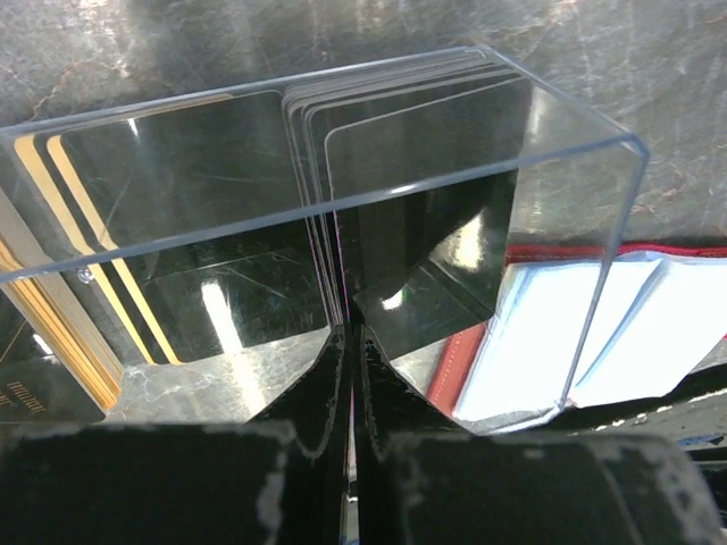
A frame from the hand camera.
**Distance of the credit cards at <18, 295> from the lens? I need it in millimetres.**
Roughly 146 mm.

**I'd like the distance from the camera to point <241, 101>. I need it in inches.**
About 5.0 in from the camera.

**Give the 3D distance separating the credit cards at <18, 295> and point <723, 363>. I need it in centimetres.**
Somewhere around 38.6 cm.

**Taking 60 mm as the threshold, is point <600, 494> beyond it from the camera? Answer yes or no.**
No

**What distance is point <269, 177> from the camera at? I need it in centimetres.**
The camera is 11.8 cm from point <269, 177>.

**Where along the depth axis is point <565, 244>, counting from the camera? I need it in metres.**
0.194 m from the camera.

